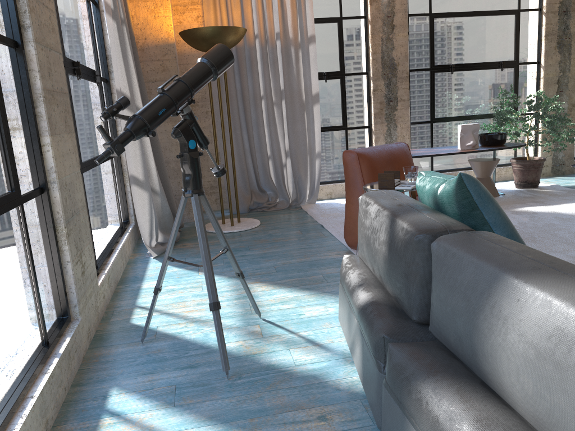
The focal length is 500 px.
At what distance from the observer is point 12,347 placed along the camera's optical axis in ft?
5.73

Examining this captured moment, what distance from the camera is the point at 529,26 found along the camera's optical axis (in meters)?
6.12

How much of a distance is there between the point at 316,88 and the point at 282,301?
329cm

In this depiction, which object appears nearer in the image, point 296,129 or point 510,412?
point 510,412

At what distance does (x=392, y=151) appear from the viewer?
3.88m

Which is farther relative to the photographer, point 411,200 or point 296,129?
point 296,129

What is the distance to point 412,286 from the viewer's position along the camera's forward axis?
5.35 ft

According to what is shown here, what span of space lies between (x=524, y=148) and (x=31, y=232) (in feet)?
19.9

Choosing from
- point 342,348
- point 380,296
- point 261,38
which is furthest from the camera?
point 261,38

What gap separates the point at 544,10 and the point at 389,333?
5979mm

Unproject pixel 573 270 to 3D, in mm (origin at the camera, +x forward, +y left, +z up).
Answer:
(1117, -642, -123)

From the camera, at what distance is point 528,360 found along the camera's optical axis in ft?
3.39

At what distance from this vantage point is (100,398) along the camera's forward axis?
6.61 feet

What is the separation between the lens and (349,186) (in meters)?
3.72

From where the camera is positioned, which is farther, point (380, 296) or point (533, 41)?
point (533, 41)

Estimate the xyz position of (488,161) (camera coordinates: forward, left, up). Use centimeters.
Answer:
(524, -211, 56)

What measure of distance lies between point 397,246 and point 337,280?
1487 millimetres

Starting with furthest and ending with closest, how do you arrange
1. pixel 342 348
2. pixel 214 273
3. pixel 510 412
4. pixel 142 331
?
pixel 214 273, pixel 142 331, pixel 342 348, pixel 510 412

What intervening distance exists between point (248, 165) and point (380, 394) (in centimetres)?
419

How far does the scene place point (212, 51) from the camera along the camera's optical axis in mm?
2248

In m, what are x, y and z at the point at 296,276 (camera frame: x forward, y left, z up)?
(3.30, -0.06, -0.40)

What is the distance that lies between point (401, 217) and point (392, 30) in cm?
456

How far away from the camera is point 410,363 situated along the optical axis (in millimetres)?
1408
